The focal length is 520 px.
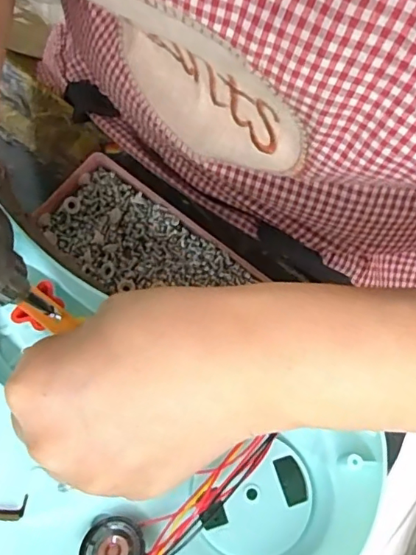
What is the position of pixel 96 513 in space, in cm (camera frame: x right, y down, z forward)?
(-5.0, 10.5, 23.0)

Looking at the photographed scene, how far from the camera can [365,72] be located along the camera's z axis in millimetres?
154

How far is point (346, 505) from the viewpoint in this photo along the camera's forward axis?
21.2 centimetres

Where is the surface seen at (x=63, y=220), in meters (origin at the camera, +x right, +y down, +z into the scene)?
(-0.087, -0.034, 0.320)

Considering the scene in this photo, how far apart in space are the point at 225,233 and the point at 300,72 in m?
0.160

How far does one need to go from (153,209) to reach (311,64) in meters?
0.170

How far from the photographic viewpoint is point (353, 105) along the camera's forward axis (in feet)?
0.542

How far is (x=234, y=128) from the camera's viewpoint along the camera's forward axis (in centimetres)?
22.7

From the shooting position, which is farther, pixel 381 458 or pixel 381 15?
pixel 381 458

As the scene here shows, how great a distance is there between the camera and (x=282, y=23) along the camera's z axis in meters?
0.155

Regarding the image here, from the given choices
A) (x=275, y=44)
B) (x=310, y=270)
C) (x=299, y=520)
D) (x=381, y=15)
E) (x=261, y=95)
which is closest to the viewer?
(x=381, y=15)

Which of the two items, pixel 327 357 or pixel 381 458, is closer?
pixel 327 357

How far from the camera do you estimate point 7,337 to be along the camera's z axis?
276mm

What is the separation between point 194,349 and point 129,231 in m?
0.162

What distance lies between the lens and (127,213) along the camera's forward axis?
31.9 centimetres

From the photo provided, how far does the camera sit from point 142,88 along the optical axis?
0.257 m

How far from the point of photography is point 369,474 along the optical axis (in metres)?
0.210

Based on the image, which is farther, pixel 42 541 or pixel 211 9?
pixel 42 541

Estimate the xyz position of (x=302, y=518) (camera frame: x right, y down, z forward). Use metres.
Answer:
(0.042, 0.107, 0.225)

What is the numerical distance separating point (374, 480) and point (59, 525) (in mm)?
137

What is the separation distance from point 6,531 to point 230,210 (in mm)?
200

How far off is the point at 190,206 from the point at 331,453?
0.562 feet

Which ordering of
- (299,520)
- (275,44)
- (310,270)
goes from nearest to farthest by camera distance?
1. (275,44)
2. (299,520)
3. (310,270)
